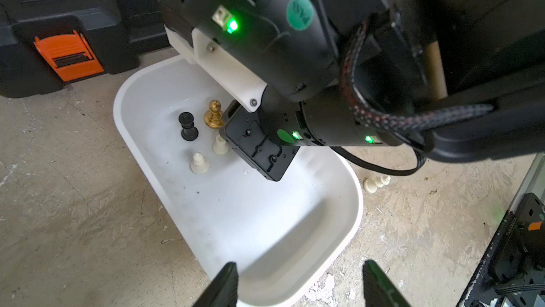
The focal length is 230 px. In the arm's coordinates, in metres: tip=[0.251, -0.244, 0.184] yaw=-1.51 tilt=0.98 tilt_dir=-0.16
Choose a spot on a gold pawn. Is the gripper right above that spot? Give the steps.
Gold pawn: at (214, 120)
Where the gripper would land: (253, 271)
Error right in the picture ~ -0.063 m
Error up in the picture ~ 0.153 m
Picture right, in the arm's axes = (cos(yaw), sin(yaw)) = (cos(-1.51), sin(-1.51)) = (0.061, -0.998)
Picture up, in the arm's axes = (-sin(yaw), cos(yaw)) = (0.998, 0.061)
Move = error right * picture right + error up * picture up = -0.063 * (0.061, -0.998) + 0.153 * (0.998, 0.061) = (0.149, 0.072) m
New position = tip + move = (0.251, -0.244) + (0.149, 0.072) = (0.400, -0.172) m
Distance to move = sqrt(0.149**2 + 0.072**2) = 0.165 m
Lined up (within 0.02 m)? 0.165 >= 0.02, so no
